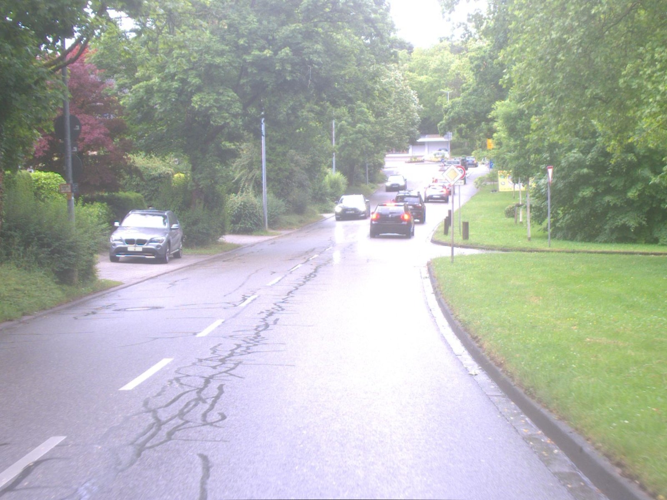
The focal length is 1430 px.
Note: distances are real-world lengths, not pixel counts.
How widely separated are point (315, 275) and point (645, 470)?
27.0 meters

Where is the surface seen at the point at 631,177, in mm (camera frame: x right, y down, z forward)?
(11780, -2855, 56485)

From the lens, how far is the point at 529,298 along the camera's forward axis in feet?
83.6

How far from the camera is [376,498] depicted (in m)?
8.23

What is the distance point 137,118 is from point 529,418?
43753 millimetres

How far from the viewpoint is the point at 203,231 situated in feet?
167

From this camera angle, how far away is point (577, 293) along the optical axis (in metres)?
26.4

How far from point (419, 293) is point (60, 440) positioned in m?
19.5

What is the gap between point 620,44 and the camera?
130 ft

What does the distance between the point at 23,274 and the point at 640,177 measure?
35.4 meters

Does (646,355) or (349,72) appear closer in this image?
(646,355)

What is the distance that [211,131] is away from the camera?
51.5 metres

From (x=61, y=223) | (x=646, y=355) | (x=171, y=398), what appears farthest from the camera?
(x=61, y=223)

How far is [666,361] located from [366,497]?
6.19 meters

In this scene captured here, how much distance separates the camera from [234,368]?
607 inches

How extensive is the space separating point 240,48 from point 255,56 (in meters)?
0.82

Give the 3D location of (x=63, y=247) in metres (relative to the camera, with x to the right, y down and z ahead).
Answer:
(-5.40, -0.06, 28.53)

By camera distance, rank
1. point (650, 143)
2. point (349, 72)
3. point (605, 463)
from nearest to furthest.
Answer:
point (605, 463) → point (650, 143) → point (349, 72)

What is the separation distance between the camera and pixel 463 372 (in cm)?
1564

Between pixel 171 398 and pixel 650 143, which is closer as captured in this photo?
pixel 171 398

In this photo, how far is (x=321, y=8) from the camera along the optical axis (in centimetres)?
4847

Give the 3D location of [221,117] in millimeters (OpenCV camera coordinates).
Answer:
(-4174, -4889, 53142)

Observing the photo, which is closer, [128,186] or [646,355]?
[646,355]
